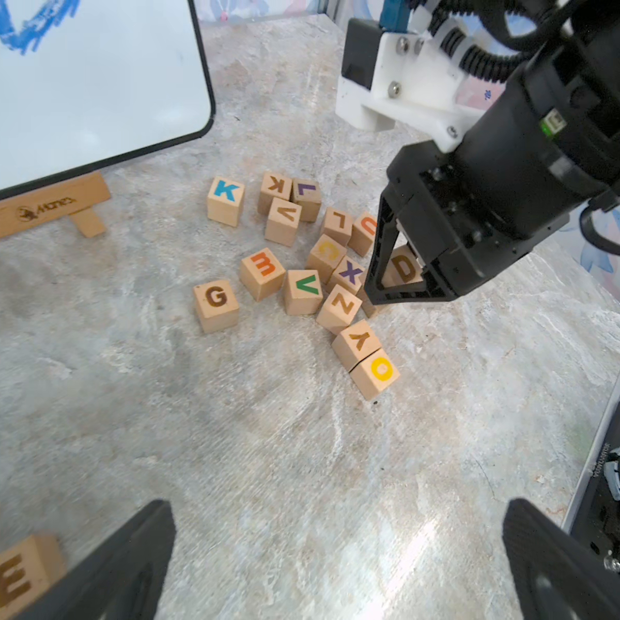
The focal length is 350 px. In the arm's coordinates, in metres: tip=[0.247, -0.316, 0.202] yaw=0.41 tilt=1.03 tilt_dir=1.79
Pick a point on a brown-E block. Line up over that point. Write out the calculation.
Brown-E block: pixel (215, 300)
Going straight down, the gripper lands at: (262, 524)
Offset right in the picture ≈ -0.059 m
Offset up in the picture ≈ 0.151 m
Picture right, in the arm's axes = (cos(yaw), sin(yaw)) = (cos(0.41), sin(0.41)) = (0.917, 0.399)
Picture up, in the arm's axes = (-sin(yaw), cos(yaw)) = (-0.399, 0.917)
Move = offset right · picture right + offset up · picture up = -0.059 · (0.917, 0.399) + 0.151 · (-0.399, 0.917) = (-0.114, 0.115) m
Goal = tip + move = (0.247, -0.316) + (-0.114, 0.115) = (0.133, -0.201) m
Length of the move = √((-0.114)² + 0.115²) = 0.162 m
Already lined up (within 0.02 m)? 0.162 ≥ 0.02, so no
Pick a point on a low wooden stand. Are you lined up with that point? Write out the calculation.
Low wooden stand: pixel (46, 203)
Going straight down, the gripper lands at: (262, 524)
Offset right in the picture ≈ -0.182 m
Offset up in the picture ≈ 0.187 m
Picture right, in the arm's axes = (cos(yaw), sin(yaw)) = (cos(0.41), sin(0.41)) = (0.917, 0.399)
Picture up, in the arm's axes = (-sin(yaw), cos(yaw)) = (-0.399, 0.917)
Move = offset right · picture right + offset up · picture up = -0.182 · (0.917, 0.399) + 0.187 · (-0.399, 0.917) = (-0.242, 0.099) m
Goal = tip + move = (0.247, -0.316) + (-0.242, 0.099) = (0.005, -0.217) m
Length of the move = √((-0.242)² + 0.099²) = 0.261 m
Lined up (within 0.02 m)? 0.261 ≥ 0.02, so no
